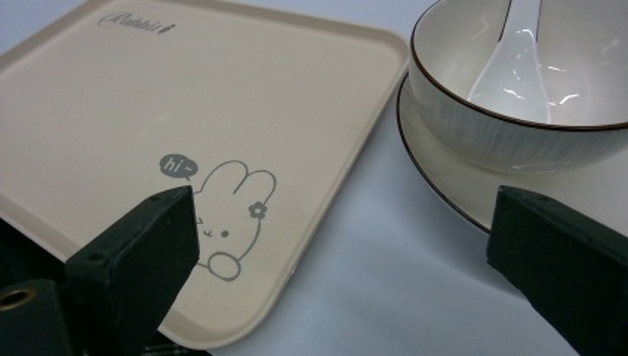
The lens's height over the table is 165 mm.
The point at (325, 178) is 0 mm above the table.
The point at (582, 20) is 56 mm above the table.
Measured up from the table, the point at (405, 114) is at 27 mm.
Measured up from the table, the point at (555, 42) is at 46 mm.
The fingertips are 69 mm off the table.
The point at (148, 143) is 0 mm above the table.
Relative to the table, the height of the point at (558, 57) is 41 mm.
